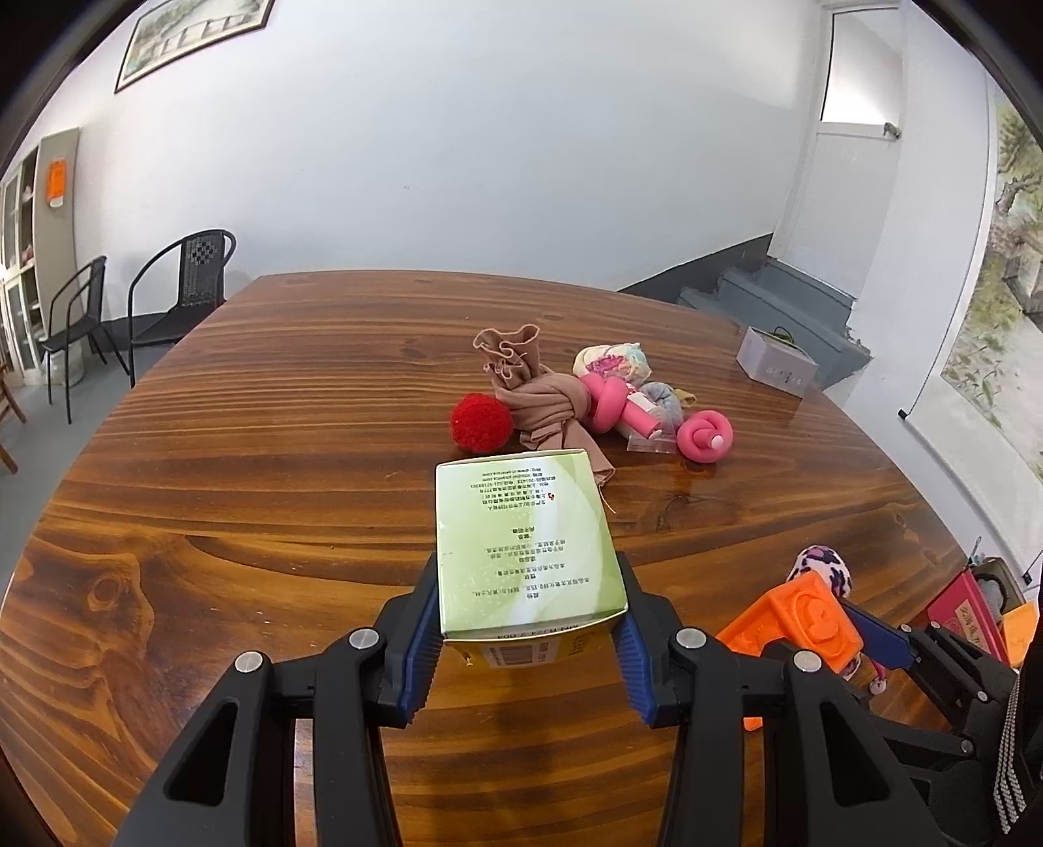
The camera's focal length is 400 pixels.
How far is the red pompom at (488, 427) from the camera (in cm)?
25.6
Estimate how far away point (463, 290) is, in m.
0.563
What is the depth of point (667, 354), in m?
0.501
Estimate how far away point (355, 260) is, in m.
1.582
